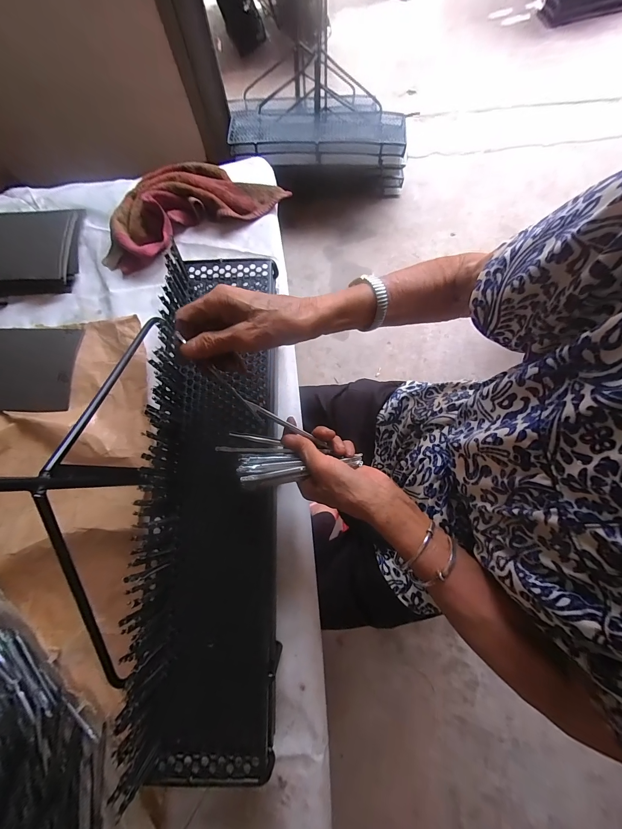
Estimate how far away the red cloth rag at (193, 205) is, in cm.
55.1
